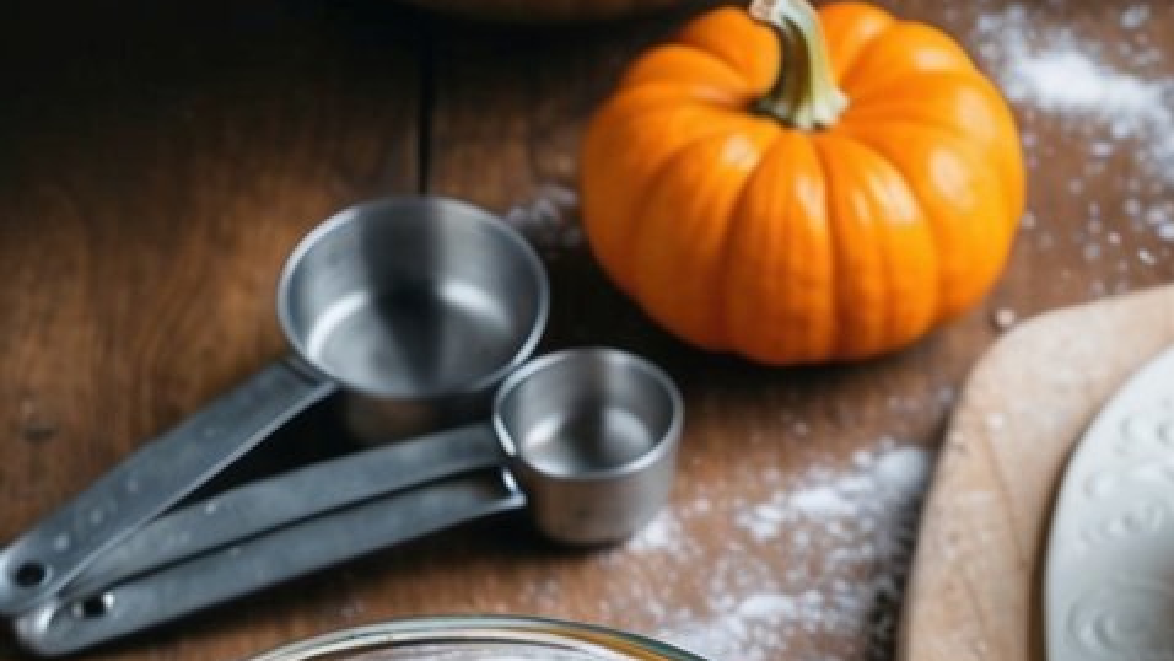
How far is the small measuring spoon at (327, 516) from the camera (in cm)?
111.7
